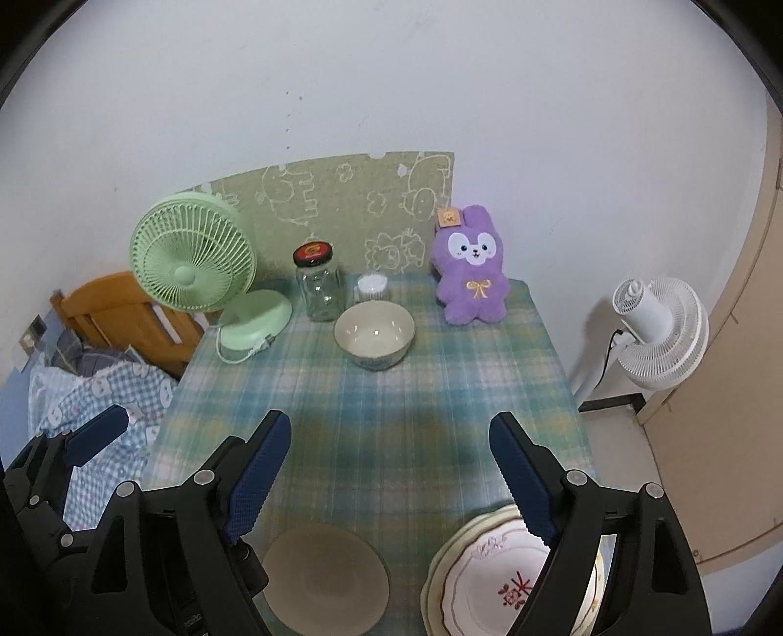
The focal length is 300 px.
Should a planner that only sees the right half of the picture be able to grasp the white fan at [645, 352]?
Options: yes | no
yes

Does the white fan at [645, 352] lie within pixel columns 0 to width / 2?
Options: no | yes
no

